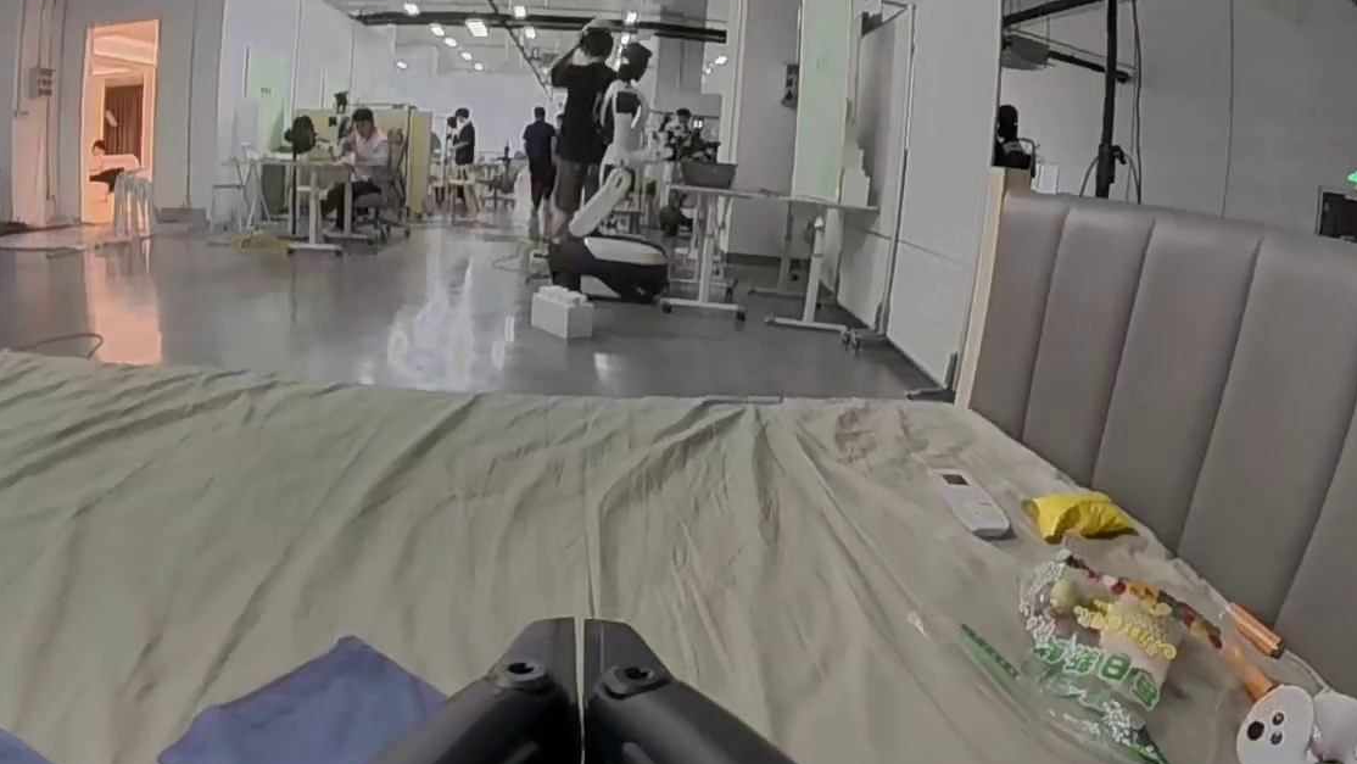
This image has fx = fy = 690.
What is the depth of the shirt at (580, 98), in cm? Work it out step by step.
Real size ≈ 63.5 cm
Edges: (576, 161), (584, 59)
Size in pixels = sqrt((584 - 576)^2 + (161 - 59)^2) = 102 px
Distance = focal length * real size / size in pixels = 690 * 63.5 / 102 = 429.6 cm
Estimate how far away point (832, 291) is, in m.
4.37
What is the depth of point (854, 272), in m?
3.90
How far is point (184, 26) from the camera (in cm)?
601.4
